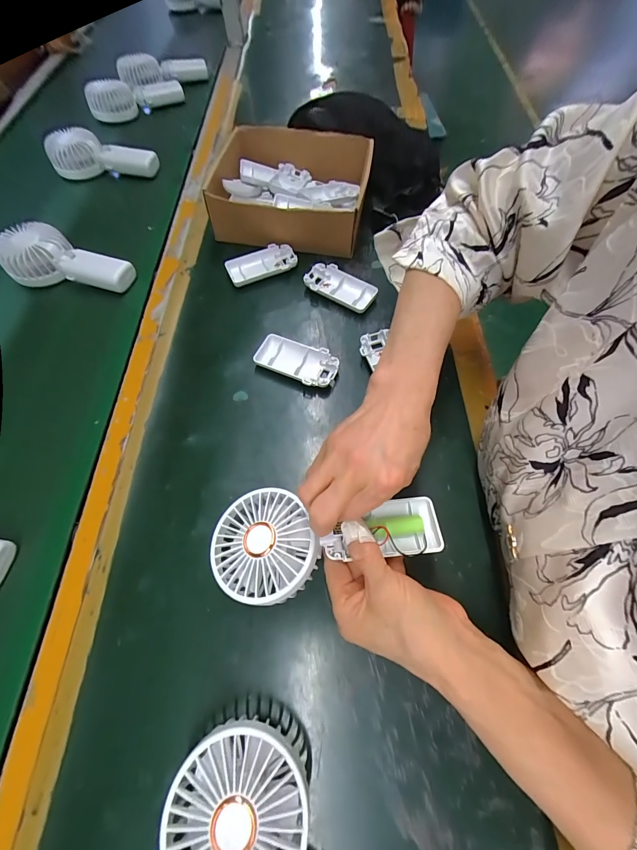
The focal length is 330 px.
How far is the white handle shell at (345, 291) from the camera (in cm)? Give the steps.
Opposite edges: (309, 270), (372, 304)
Real span ~ 9.4 cm
Span in the image = sqrt((372 - 309)**2 + (304 - 270)**2) = 72 px
Distance from the camera = focal length * real span / span in the image = 330 * 9.4 / 72 = 43.1 cm
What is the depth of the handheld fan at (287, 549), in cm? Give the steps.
Opposite edges: (211, 570), (431, 501)
Real span ~ 18.7 cm
Span in the image = sqrt((431 - 211)**2 + (570 - 501)**2) = 231 px
Distance from the camera = focal length * real span / span in the image = 330 * 18.7 / 231 = 26.7 cm
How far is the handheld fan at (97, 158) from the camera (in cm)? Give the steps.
Opposite edges: (46, 154), (156, 154)
Real span ~ 19.4 cm
Span in the image = 156 - 46 = 110 px
Distance from the camera = focal length * real span / span in the image = 330 * 19.4 / 110 = 58.2 cm
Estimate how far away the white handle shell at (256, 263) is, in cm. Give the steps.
Opposite edges: (228, 275), (294, 252)
Real span ~ 9.8 cm
Span in the image = sqrt((294 - 228)**2 + (275 - 252)**2) = 70 px
Distance from the camera = focal length * real span / span in the image = 330 * 9.8 / 70 = 46.2 cm
